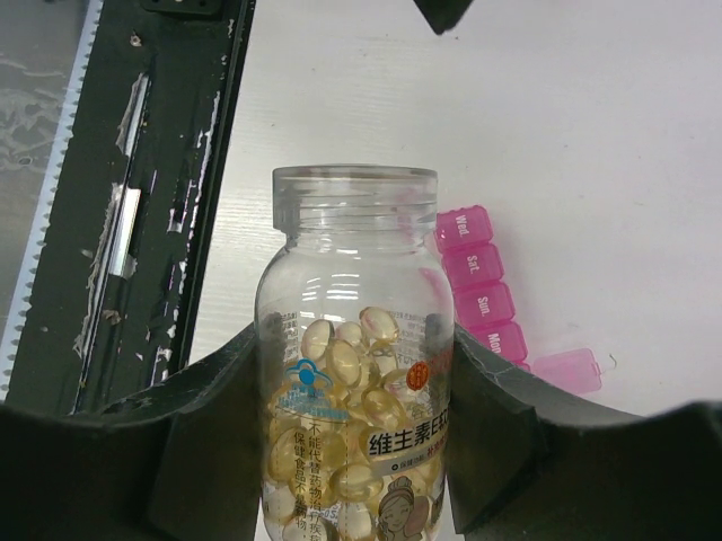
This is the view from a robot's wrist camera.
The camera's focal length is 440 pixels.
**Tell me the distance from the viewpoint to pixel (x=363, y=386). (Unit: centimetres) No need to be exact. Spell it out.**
nine centimetres

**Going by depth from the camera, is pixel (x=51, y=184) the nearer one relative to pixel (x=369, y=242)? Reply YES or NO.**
NO

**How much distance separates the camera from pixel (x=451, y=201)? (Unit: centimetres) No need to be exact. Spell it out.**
thirty-four centimetres

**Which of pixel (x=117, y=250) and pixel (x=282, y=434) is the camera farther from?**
pixel (x=117, y=250)

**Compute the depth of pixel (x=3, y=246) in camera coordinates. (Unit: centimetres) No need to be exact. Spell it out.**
thirty-four centimetres

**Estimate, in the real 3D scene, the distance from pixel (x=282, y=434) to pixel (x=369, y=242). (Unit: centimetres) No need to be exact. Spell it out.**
five centimetres

